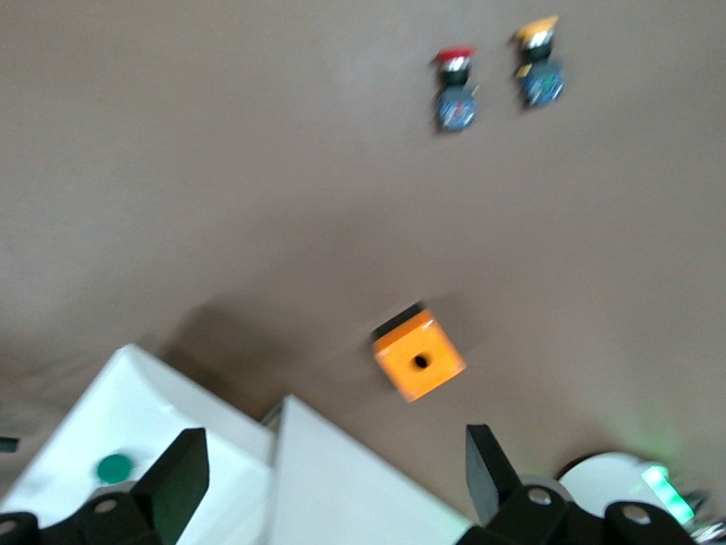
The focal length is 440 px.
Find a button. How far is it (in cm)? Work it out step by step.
Pixel: (114, 467)
Edges: (111, 454), (118, 481)
Apparent size = sqrt((118 - 111)^2 + (481 - 454)^2) = 28 px
True size: about 3.1 cm
Distance from the camera = focal length * true size / apparent size = 440 * 3.1 / 28 = 48.7 cm
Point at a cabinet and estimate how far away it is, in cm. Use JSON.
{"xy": [340, 477], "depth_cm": 49.3}
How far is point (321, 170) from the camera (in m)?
0.492
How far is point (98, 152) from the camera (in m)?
0.469
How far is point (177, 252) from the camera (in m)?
0.507
